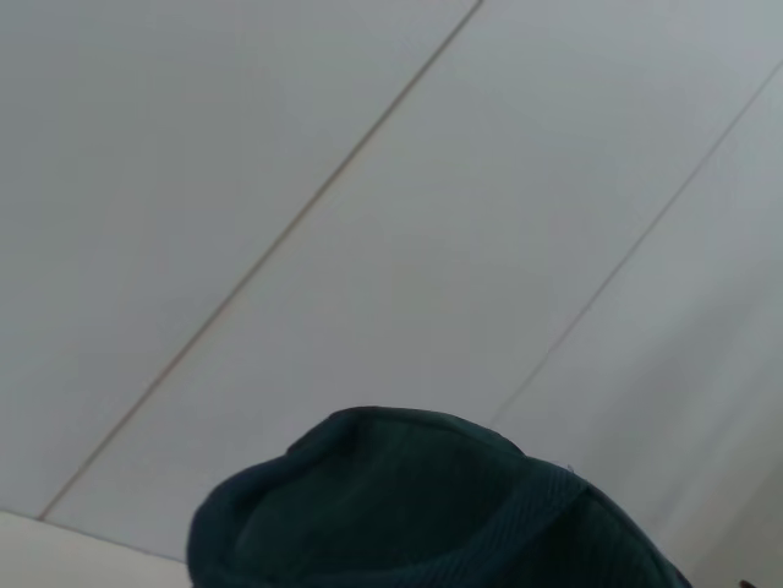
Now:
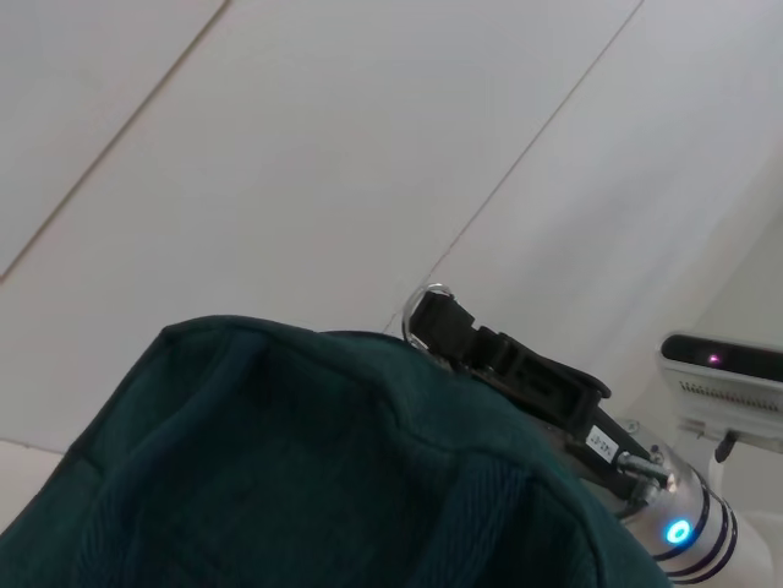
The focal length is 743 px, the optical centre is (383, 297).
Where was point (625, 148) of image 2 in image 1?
[713, 267]
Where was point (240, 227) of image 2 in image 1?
[344, 350]
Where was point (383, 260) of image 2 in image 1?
[474, 378]
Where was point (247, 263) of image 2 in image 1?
[349, 384]
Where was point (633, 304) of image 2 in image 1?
[729, 419]
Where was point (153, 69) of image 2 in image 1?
[278, 219]
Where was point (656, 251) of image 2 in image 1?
[751, 366]
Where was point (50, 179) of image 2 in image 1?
[188, 314]
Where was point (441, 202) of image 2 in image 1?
[530, 323]
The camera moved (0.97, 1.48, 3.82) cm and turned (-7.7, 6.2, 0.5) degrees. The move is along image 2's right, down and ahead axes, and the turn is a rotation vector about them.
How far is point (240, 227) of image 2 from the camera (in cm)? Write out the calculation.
In image 1: (344, 350)
Lens distortion: small
Corrected for the turn = (344, 350) rotated by (7.7, -6.2, -0.5) degrees = (263, 251)
Parallax in y = 251 − 227 = 24 px
Pixels from centre = 251 − 297 = -46 px
Depth = (focal length × move down − pixels from centre × move ahead) / parallax = (743 × 1.48 − (-46) × 3.82) / 24 = (1099.64 − (-175.72)) / 24 = 1275.36 / 24 = 53.1 cm
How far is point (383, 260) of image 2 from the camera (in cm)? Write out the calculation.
In image 1: (474, 378)
Lens distortion: small
Corrected for the turn = (474, 378) rotated by (7.7, -6.2, -0.5) degrees = (393, 277)
Parallax in y = 277 − 260 = 17 px
Pixels from centre = 277 − 297 = -20 px
Depth = (focal length × move down − pixels from centre × move ahead) / parallax = (743 × 1.48 − (-20) × 3.82) / 17 = (1099.64 − (-76.4)) / 17 = 1176.04 / 17 = 69.2 cm
